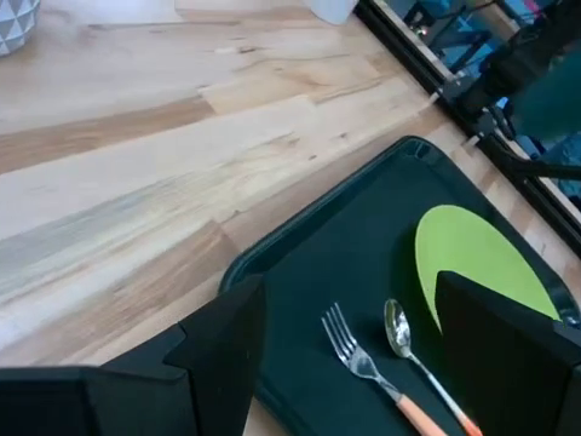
**Question:** Distance between end-effector fingertips and the spoon?
**Answer:** approx. 24.8 centimetres

**Question:** in gripper frame, up/down to the fork?
**Answer:** down 15.8 centimetres

**Question:** Project the fingertip-to-fork vector onto the approach axis: how long is it?
**Answer:** approx. 16.6 centimetres

**Question:** Relative to the hand, does the fork fall on the left or right?
**Answer:** right

